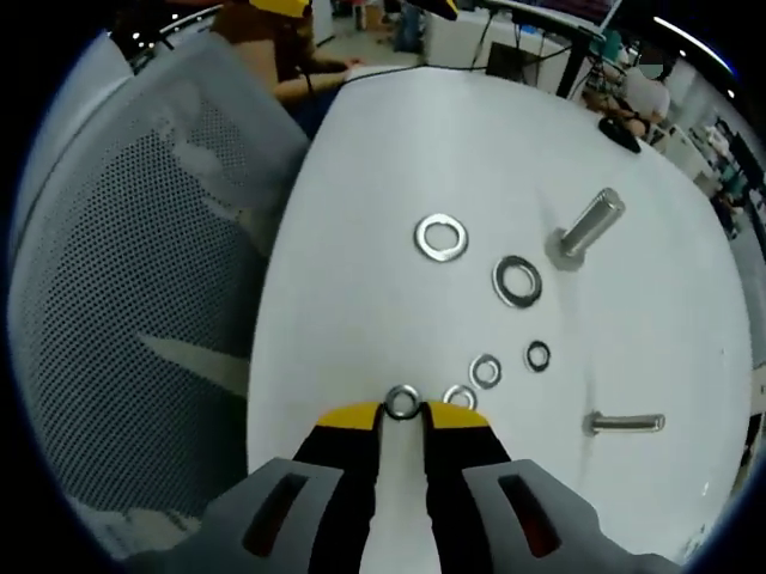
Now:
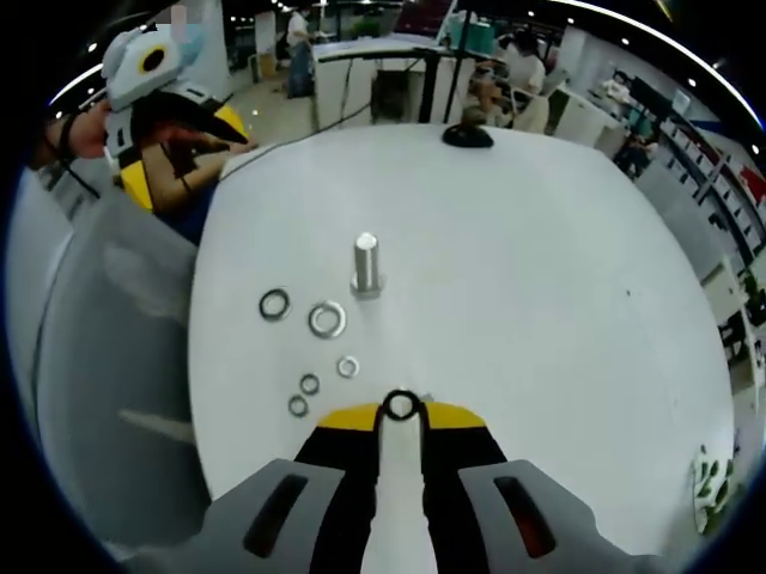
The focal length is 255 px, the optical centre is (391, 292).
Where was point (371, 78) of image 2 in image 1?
[489, 49]
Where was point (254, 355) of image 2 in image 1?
[392, 304]
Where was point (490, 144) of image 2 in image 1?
[637, 151]
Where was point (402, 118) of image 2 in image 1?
hidden
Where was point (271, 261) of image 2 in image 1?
[430, 179]
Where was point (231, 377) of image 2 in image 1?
[341, 330]
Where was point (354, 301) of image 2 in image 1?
[547, 268]
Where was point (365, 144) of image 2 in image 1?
[525, 99]
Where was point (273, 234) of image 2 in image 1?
[432, 150]
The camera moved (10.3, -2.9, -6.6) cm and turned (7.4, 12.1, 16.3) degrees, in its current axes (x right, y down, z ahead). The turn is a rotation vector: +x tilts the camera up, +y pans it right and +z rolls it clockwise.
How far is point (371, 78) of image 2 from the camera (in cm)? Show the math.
Same point in image 1: (489, 49)
Lens distortion: too large to triangulate
Estimated depth ≈ 141.4 cm
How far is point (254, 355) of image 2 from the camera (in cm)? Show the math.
Same point in image 1: (392, 304)
Lens distortion: too large to triangulate
Estimated depth ≈ 20.7 cm
